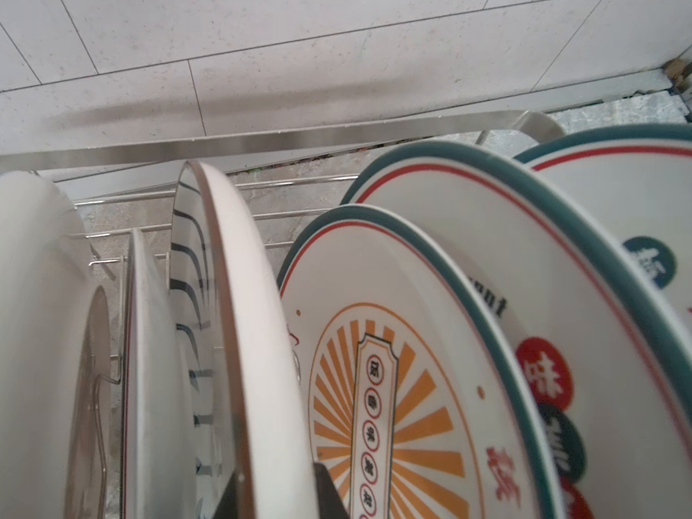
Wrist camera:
Can you tell if the striped-back plate located at [248, 319] is more than 9 centimetres away from the camera? (Y/N)
N

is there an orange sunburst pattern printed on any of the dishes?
Yes, one of the dishes has an orange sunburst on it.

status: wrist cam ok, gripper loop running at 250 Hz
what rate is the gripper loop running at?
250 Hz

Depth estimate for pixel [271, 66], please. I need it in cm. Leave out the unit.
27.2

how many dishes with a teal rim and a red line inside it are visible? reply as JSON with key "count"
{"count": 3}

Tell me the distance from the viewpoint to pixel [366, 110]. I need it in cm. Leave out the unit.
34.8

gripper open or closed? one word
Open

